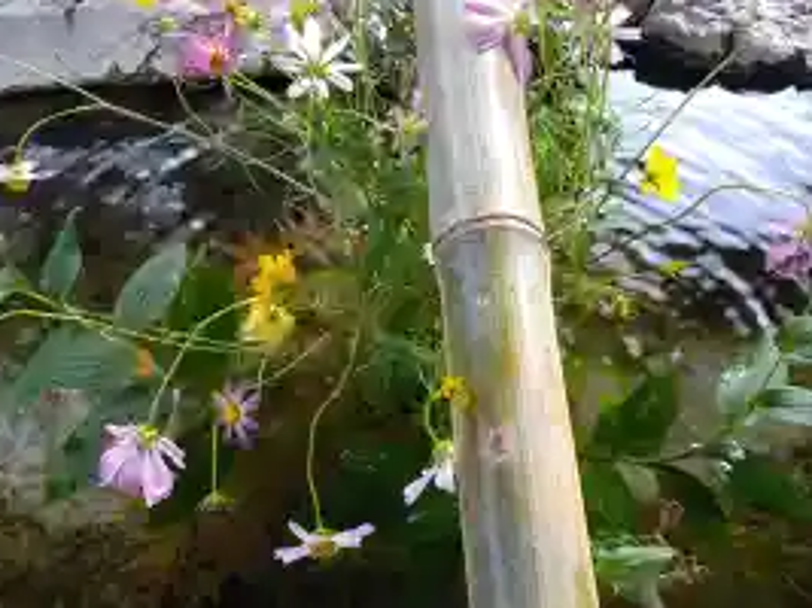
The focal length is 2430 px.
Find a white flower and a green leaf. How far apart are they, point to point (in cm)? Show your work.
White flower: at (320, 542), depth ~ 138.1 cm
Green leaf: at (71, 366), depth ~ 147.2 cm
Gap in the image plane ~ 18.0 cm
Depth gap = 147.2 - 138.1 = 9.1 cm
Straight-line distance = sqrt(gap in the image plane**2 + depth gap**2) = sqrt(18.0**2 + 9.1**2) = 20.2 cm
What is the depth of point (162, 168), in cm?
176.7
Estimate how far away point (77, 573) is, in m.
1.703
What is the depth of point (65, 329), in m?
1.493
